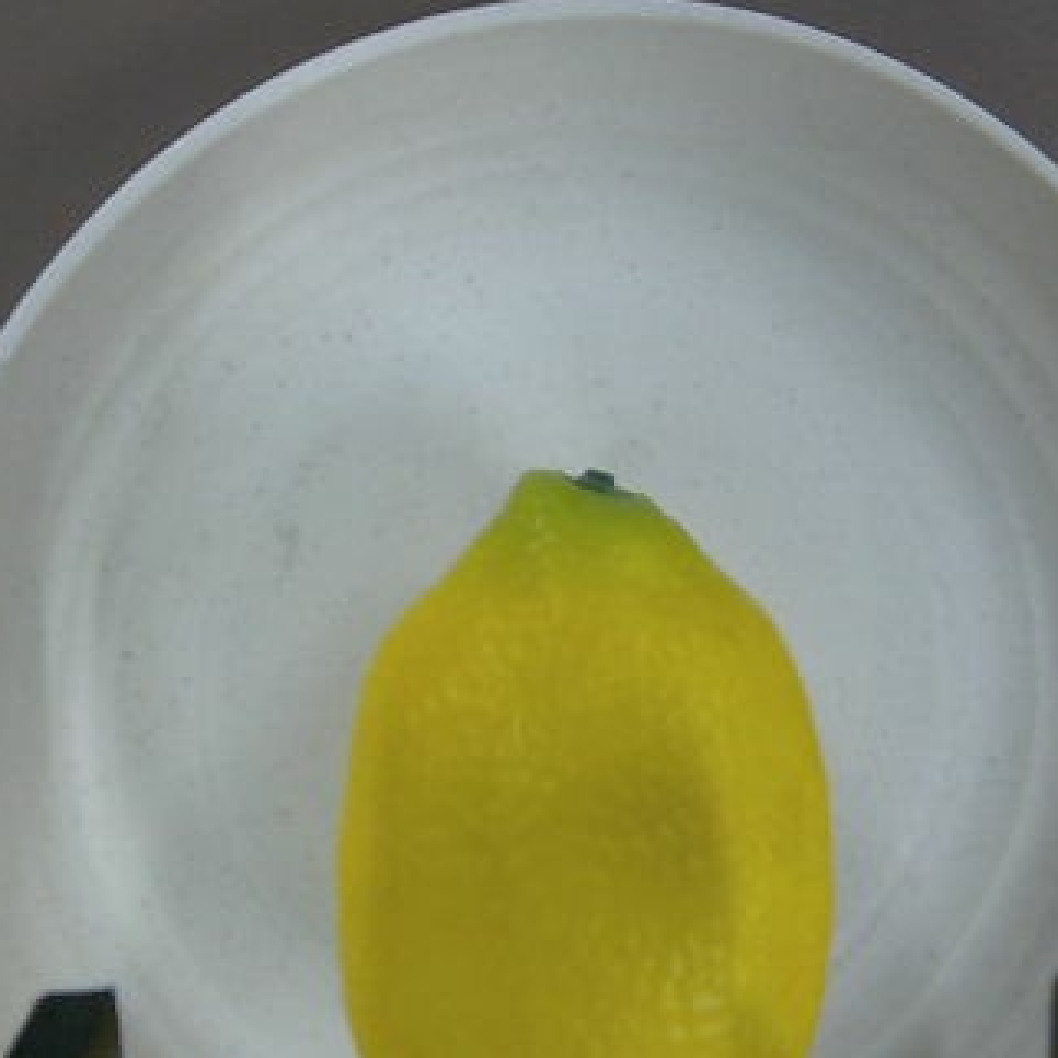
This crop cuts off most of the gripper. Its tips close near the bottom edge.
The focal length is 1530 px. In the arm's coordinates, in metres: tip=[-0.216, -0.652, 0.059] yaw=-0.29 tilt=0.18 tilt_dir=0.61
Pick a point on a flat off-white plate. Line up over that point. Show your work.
Flat off-white plate: at (228, 336)
Where the gripper would land: (561, 990)
Gap right in the image ≈ -0.037 m
Gap up in the image ≈ 0.080 m
Image right, in the arm's axes = (cos(yaw), sin(yaw)) = (cos(-0.29), sin(-0.29)) = (0.958, -0.286)
Image up, in the arm's axes = (-sin(yaw), cos(yaw)) = (0.286, 0.958)
Move = gap right · image right + gap up · image up = -0.037 · (0.958, -0.286) + 0.080 · (0.286, 0.958) = (-0.013, 0.087) m
New position = tip + move = (-0.216, -0.652) + (-0.013, 0.087) = (-0.229, -0.565) m
Length of the move = √((-0.013)² + 0.087²) = 0.088 m
Already lined up (within 0.02 m)? 0.088 ≥ 0.02, so no
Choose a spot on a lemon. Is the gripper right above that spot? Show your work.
Lemon: at (589, 862)
Where the gripper would land: (561, 990)
Gap right in the image ≈ 0.004 m
Gap up in the image ≈ 0.015 m
Image right, in the arm's axes = (cos(yaw), sin(yaw)) = (cos(-0.29), sin(-0.29)) = (0.958, -0.286)
Image up, in the arm's axes = (-sin(yaw), cos(yaw)) = (0.286, 0.958)
Move = gap right · image right + gap up · image up = 0.004 · (0.958, -0.286) + 0.015 · (0.286, 0.958) = (0.008, 0.013) m
New position = tip + move = (-0.216, -0.652) + (0.008, 0.013) = (-0.208, -0.639) m
Length of the move = √(0.008² + 0.013²) = 0.015 m
Lined up (within 0.02 m)? 0.015 < 0.02, so yes
